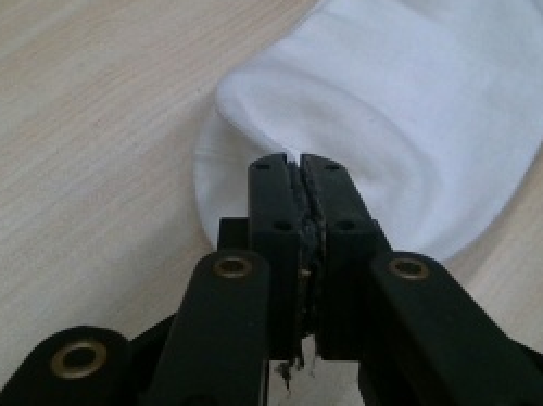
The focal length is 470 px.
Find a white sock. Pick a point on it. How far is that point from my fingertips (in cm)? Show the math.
Where the fingertips would meet: at (294, 203), depth ~ 11.4 cm
White sock: at (411, 85), depth ~ 15.1 cm
Forward = object depth - fingertip depth = 15.1 - 11.4 = 3.7 cm
Right of the fingertips ~ 4.1 cm
Down from the fingertips ~ -3.5 cm
Total distance = sqrt(forward**2 + right**2 + down**2) = sqrt(3.7**2 + 4.1**2 + (-3.5)**2) = 6.5 cm
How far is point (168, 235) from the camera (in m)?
0.127
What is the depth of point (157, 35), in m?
0.153
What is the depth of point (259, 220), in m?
0.079
